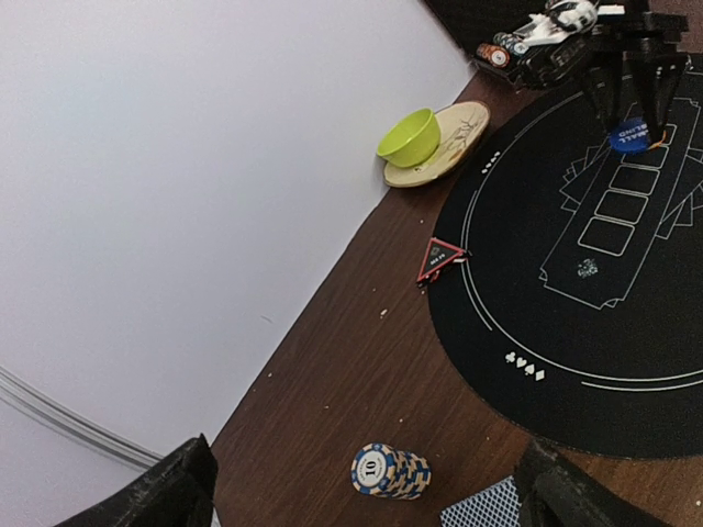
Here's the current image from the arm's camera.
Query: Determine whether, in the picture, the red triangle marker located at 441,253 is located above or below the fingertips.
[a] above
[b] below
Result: a
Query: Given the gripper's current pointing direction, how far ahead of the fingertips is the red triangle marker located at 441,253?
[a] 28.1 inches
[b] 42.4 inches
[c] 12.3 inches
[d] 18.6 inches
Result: c
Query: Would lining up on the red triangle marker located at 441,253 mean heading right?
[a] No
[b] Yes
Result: b
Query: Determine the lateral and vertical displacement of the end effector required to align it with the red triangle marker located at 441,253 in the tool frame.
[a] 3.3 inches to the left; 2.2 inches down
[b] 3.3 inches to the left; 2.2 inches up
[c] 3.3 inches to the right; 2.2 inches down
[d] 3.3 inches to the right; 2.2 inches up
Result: c
